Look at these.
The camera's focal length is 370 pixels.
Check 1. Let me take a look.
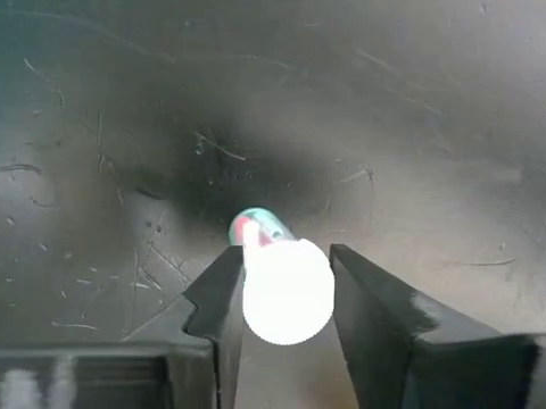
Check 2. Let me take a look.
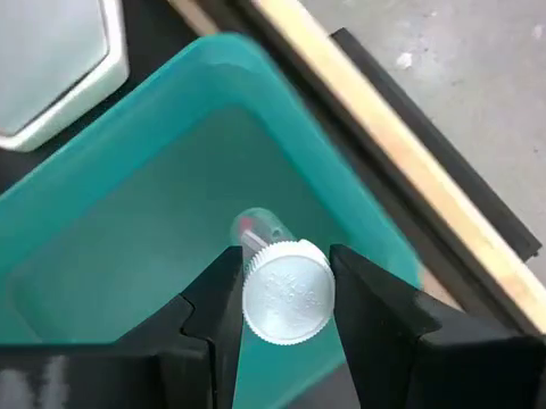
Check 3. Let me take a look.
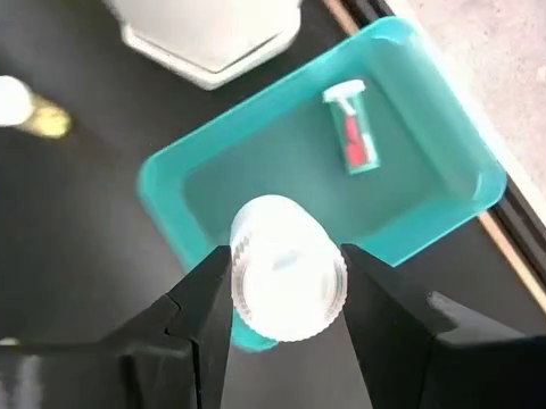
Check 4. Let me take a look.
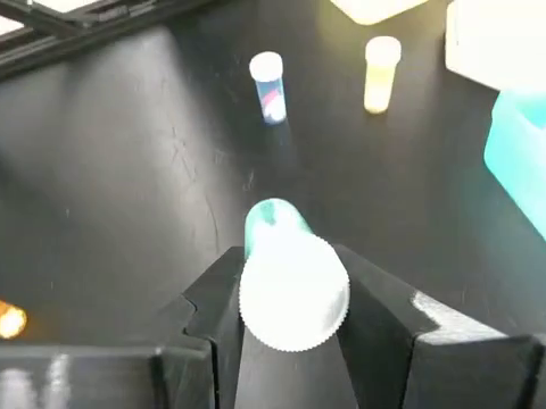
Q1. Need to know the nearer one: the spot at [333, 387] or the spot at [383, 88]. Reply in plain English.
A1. The nearer one is the spot at [333, 387].

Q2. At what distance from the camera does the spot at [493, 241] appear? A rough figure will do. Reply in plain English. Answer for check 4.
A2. Around 26 centimeters.

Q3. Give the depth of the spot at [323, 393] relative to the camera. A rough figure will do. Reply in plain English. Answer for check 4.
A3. Approximately 23 centimeters.

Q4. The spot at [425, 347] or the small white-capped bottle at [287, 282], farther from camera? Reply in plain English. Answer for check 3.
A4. My answer is the small white-capped bottle at [287, 282].

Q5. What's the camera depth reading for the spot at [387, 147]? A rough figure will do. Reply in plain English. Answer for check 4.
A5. It's 32 centimeters away.

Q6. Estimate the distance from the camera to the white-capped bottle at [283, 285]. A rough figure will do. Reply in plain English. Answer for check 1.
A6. Its depth is about 10 centimeters.

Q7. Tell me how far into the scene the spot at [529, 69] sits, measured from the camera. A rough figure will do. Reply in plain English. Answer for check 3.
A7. 108 centimeters or so.

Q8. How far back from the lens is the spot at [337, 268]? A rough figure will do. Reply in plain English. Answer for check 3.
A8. It's 10 centimeters away.

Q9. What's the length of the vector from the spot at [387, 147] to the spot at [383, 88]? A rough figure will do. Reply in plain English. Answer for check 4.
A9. Just about 5 centimeters.

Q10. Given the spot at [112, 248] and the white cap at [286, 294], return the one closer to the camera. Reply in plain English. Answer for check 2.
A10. The white cap at [286, 294] is nearer the lens.

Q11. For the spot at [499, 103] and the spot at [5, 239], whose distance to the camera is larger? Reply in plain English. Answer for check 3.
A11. Probably the spot at [499, 103].

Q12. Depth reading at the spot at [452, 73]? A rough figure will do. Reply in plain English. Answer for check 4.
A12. That's 35 centimeters.

